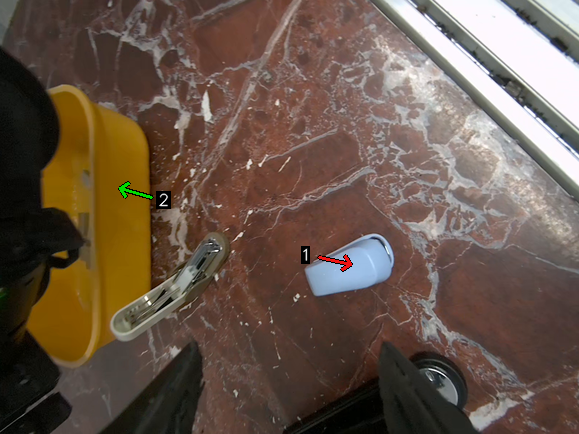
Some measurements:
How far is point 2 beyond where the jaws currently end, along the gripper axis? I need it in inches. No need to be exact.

6 inches

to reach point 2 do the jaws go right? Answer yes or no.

no

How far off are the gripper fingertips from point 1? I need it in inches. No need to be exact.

3 inches

